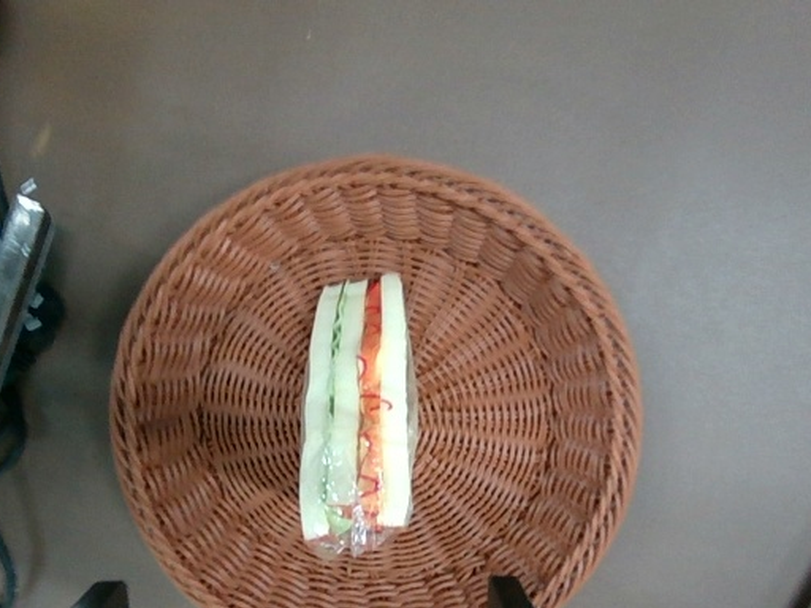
Q1. In the wrist camera image, does the sandwich located at [360, 425] need to be moved right or left to be at the basket located at [195, 428]?
A1. left

Q2. Would advancing the gripper 4 inches along its pointing direction carry the fingertips beyond the point level with the sandwich located at [360, 425]? (Y/N)
A2. N

